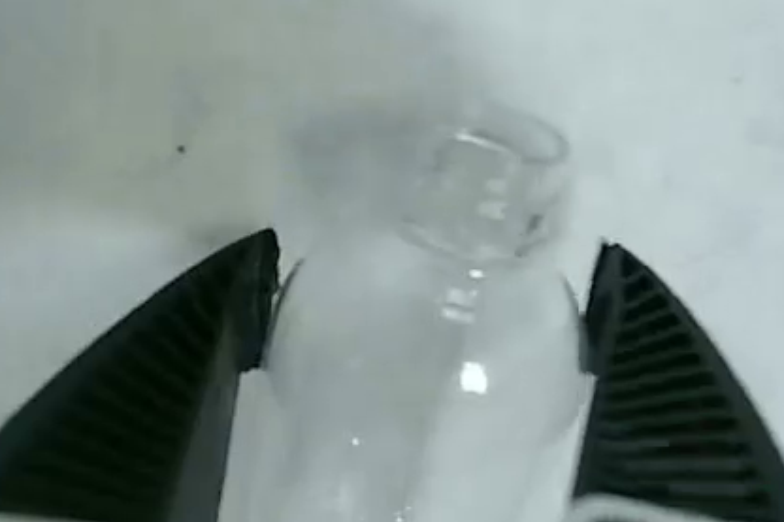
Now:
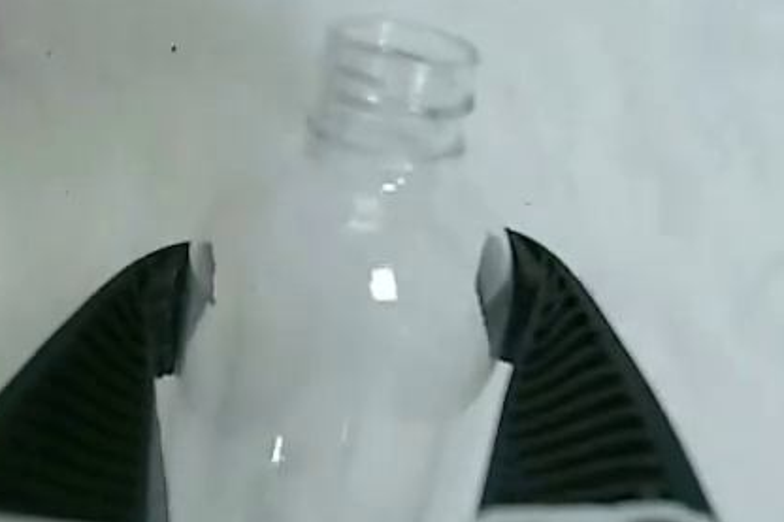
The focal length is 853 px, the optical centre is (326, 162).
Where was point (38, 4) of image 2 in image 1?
out of view
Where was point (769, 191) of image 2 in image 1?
out of view
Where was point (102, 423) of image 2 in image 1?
on the gripper
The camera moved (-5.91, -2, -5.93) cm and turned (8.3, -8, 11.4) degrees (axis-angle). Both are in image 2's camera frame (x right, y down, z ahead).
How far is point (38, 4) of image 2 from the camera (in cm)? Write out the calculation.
Same point in image 1: out of view, so can't triangulate
Depth ≈ 17.1 cm
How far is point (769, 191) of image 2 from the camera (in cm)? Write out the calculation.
Same point in image 1: out of view, so can't triangulate
Depth ≈ 17.5 cm
